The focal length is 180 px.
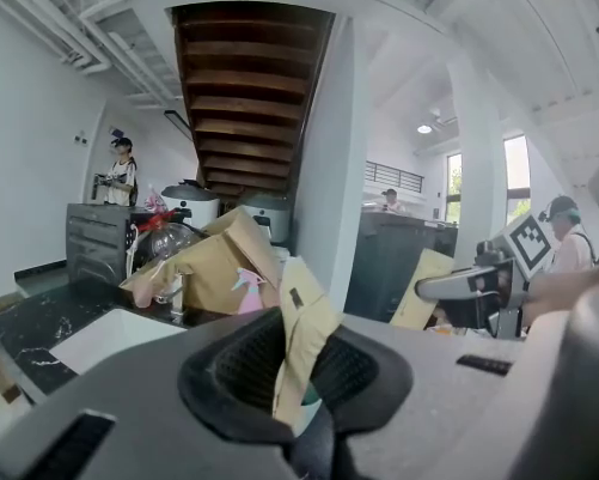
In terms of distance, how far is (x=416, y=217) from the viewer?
3.020 feet

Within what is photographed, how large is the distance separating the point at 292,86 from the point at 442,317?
1.991 m

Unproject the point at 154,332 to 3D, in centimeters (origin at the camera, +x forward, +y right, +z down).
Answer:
(47.3, -47.6, 32.0)

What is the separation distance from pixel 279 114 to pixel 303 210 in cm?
109.8

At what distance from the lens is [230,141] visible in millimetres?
2061

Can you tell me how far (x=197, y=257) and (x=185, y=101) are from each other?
6.390 ft

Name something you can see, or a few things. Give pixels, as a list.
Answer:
- flat tan paper packet (301, 332)

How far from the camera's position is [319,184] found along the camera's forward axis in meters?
1.404

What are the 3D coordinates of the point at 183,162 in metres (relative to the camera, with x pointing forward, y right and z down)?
(3.150, -2.439, -1.603)

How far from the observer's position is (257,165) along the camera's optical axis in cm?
241.4

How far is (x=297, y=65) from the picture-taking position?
1199 millimetres

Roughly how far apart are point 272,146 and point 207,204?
119.8 centimetres

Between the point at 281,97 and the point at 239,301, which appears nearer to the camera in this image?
the point at 239,301

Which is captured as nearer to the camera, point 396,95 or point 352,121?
point 352,121

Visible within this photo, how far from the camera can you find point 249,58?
3.630 ft

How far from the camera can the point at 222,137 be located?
1996 millimetres

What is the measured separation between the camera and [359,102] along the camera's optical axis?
79.8 cm

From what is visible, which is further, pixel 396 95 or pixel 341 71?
pixel 396 95
